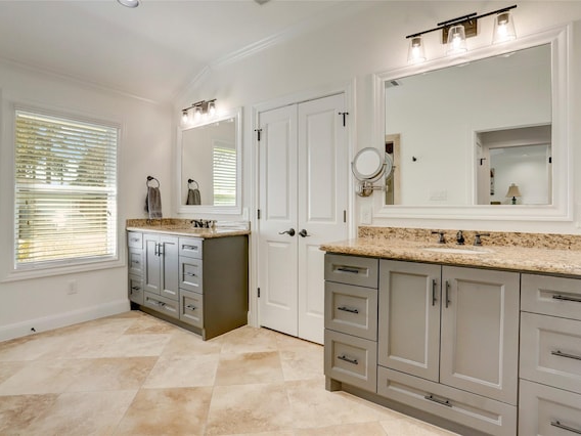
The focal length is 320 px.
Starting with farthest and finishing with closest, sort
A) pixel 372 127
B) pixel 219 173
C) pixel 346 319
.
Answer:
pixel 219 173, pixel 372 127, pixel 346 319

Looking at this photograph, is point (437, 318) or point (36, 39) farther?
point (36, 39)

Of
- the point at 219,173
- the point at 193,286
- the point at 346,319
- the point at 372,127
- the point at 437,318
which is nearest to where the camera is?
the point at 437,318

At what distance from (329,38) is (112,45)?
2066 mm

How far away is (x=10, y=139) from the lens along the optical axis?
113 inches

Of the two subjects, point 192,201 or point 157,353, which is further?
point 192,201

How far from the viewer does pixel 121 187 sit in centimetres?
363

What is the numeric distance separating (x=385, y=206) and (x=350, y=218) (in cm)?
29

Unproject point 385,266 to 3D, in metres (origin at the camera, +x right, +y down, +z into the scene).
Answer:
(0.53, 0.27, 1.77)

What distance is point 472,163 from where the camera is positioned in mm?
2084

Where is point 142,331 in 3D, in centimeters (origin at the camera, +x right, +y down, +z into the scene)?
(-141, 108, 306)

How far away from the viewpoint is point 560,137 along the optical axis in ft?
5.94

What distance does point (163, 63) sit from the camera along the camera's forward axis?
3425mm

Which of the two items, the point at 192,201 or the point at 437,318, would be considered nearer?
the point at 437,318

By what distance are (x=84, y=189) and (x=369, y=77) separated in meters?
3.03

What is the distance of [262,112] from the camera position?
311 centimetres

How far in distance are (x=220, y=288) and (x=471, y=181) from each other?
7.25 feet

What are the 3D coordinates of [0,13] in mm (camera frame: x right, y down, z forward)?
(-2251, -1585, 2490)

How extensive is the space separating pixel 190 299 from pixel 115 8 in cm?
253

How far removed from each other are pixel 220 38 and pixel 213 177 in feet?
4.54

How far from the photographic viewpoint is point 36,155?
3.03 m

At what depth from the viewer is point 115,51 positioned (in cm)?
311

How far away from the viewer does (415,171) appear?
2299 mm
